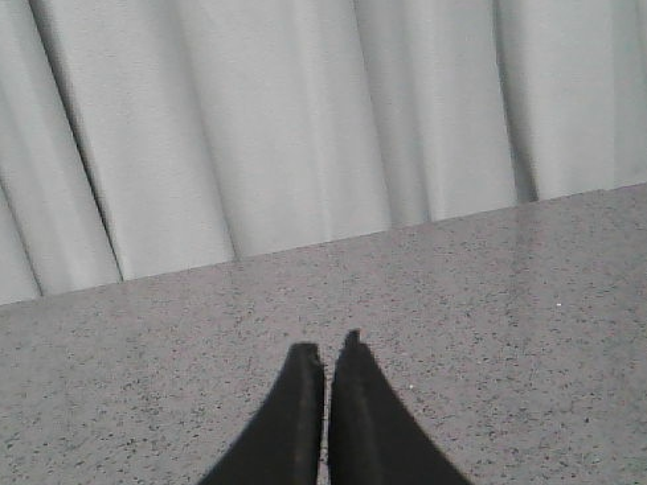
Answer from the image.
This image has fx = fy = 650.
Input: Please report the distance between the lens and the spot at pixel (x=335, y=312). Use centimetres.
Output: Roughly 51.1 centimetres.
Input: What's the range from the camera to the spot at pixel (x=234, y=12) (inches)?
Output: Roughly 22.4 inches.
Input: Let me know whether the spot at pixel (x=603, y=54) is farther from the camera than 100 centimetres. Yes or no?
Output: No.
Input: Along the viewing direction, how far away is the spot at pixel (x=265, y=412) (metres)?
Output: Roughly 0.089 metres.
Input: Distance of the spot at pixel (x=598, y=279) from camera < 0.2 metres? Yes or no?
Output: No.
